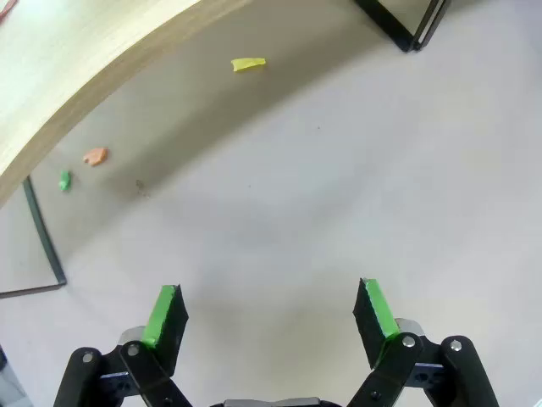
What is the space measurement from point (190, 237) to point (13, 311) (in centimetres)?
26.9

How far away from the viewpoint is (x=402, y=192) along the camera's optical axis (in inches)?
9.13

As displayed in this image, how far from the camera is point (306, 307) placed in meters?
0.233

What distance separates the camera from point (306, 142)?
0.243 metres

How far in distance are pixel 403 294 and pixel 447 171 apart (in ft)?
0.357

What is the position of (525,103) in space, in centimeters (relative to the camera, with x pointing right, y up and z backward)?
(26.0, 10.8, -22.4)

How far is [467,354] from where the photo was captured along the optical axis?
0.263 feet

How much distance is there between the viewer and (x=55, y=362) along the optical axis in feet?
0.833

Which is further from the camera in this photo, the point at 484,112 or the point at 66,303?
the point at 66,303

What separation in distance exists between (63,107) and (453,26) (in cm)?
33.6

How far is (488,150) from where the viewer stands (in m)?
0.226

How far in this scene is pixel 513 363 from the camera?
0.676 feet

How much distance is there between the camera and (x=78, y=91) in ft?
0.295

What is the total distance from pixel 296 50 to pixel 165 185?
0.166 m

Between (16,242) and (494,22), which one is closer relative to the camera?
(494,22)

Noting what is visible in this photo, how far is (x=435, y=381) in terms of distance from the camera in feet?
0.279

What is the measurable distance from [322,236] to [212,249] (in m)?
0.088

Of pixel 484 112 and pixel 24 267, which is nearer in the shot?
pixel 484 112

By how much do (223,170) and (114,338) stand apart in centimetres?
18.9

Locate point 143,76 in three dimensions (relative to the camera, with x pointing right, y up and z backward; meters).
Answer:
(-0.125, 0.128, -0.264)

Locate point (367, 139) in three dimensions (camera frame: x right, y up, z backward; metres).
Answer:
(0.078, 0.056, -0.238)
